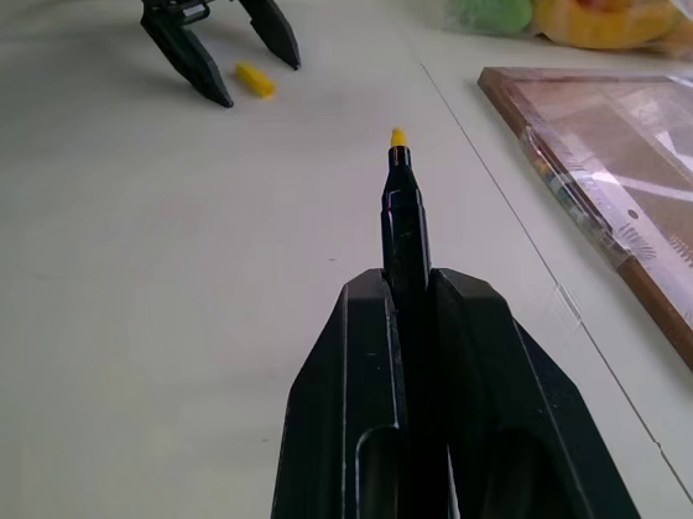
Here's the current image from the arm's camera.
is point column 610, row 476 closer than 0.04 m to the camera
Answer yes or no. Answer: No.
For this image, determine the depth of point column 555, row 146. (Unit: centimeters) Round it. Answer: 38 cm.
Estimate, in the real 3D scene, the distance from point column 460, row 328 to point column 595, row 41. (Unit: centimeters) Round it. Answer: 55 cm.
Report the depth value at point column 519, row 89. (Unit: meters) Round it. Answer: 0.43 m.
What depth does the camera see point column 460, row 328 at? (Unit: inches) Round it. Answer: 3 in.
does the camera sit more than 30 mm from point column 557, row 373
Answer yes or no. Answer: Yes.
